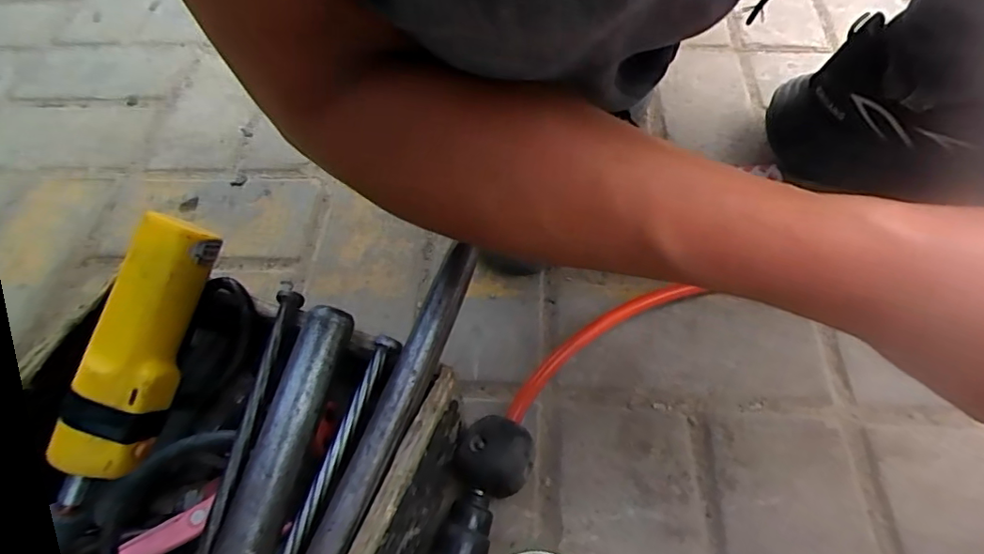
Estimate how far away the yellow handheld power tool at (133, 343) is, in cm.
28.2
